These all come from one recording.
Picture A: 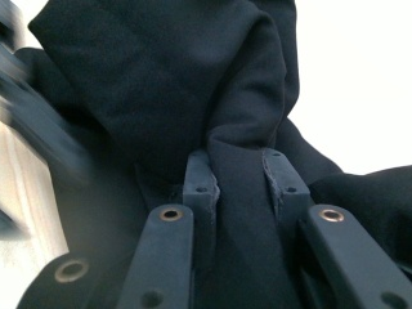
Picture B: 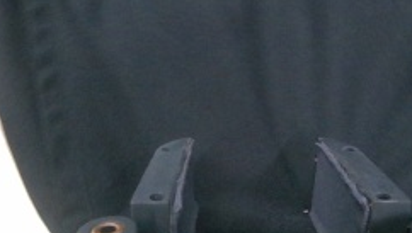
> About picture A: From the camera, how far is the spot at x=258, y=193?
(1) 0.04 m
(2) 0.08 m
(2)
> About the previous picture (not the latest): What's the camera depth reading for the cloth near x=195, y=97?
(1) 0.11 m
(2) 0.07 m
(1)
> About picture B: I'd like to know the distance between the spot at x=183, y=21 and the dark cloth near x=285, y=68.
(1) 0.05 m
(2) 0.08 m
(1)
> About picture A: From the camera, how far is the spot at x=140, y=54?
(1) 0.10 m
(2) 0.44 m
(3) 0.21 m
(1)
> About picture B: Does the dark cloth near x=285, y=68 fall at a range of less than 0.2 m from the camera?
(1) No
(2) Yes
(2)
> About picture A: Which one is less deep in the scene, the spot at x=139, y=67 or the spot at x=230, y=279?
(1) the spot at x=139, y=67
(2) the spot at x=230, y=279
(2)
